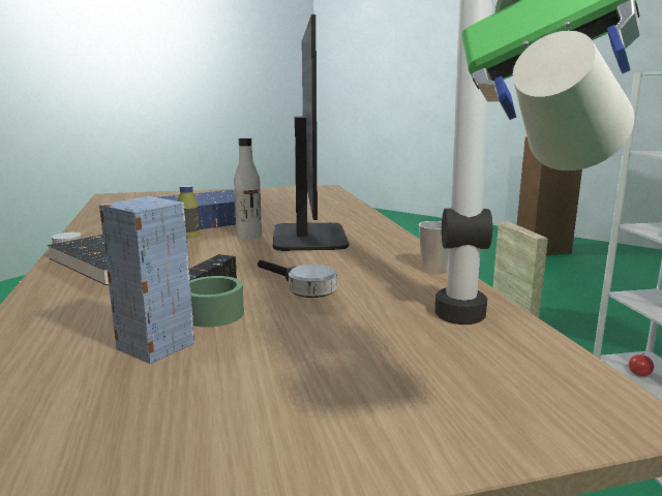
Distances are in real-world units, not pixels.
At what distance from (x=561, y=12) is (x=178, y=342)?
594mm

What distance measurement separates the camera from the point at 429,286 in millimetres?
999

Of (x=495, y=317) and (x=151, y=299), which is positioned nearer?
(x=151, y=299)

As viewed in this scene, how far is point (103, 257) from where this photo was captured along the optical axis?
107.0cm

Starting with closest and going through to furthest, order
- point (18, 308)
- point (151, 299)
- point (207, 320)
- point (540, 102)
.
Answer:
1. point (540, 102)
2. point (151, 299)
3. point (207, 320)
4. point (18, 308)

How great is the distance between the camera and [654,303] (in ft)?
5.12

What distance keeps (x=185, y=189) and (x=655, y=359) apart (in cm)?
147.1

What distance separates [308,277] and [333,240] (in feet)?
1.09

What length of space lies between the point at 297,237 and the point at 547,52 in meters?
0.92

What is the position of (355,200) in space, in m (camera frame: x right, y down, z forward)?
(0.077, -0.148, 1.750)

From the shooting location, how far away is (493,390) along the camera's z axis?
2.153 ft

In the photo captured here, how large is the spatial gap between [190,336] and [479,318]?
0.42 metres

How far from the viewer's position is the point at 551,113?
40.1cm

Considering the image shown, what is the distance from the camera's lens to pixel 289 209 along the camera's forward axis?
1630 millimetres

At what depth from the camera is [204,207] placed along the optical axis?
1.39 m

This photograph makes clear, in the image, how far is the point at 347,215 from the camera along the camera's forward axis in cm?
155.3

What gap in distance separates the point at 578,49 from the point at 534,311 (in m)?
2.18

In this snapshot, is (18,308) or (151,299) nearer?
(151,299)

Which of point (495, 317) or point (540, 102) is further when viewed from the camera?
point (495, 317)

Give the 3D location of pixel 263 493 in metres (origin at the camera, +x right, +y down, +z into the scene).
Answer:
(-0.060, 0.217, 0.494)

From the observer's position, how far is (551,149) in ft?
1.43

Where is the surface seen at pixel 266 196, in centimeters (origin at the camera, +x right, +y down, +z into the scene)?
(-20.9, -16.6, 181.1)

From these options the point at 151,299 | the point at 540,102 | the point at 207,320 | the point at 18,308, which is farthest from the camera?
the point at 18,308
